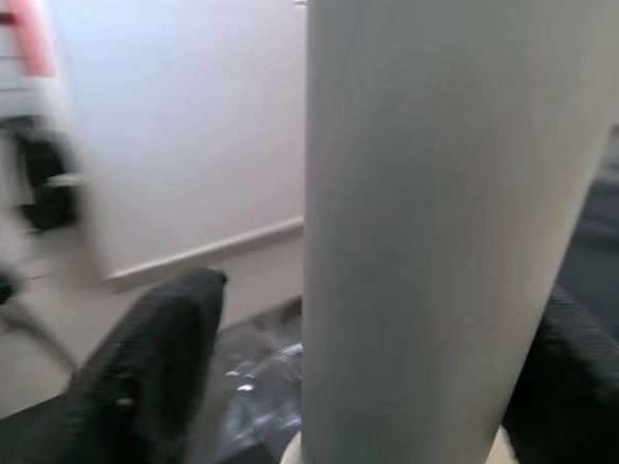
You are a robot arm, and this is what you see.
Which one's further back, the surface at 451,387 or the surface at 1,282? Use a full sentence. As for the surface at 451,387 and the surface at 1,282, the farther away is the surface at 1,282.
Please tell me the depth of the surface at 391,73 as seen from the camera. Use a full sentence. From where the picture was taken, the surface at 391,73 is about 49 mm away.
Depth estimate for the surface at 366,348, please. Use a full sentence. In camera coordinates, the surface at 366,348 has a depth of 62 mm.
How far off is the surface at 587,409 from whoever took this picture? Use a full sentence. Seen from the camera, the surface at 587,409 lies at a depth of 60 mm.
Depth of the surface at 597,64 from the viewer? Tell me briefly. The depth at the surface at 597,64 is 46 mm.
